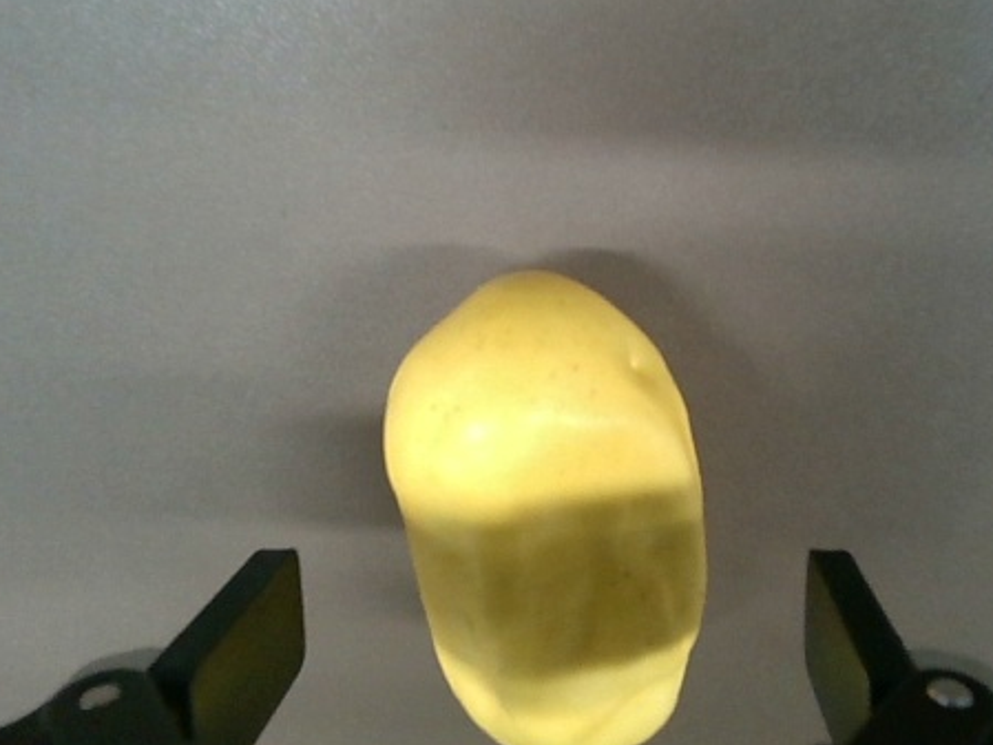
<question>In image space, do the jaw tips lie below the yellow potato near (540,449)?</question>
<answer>Yes.</answer>
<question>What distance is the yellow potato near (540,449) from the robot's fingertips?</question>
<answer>I'd put it at 48 mm.</answer>
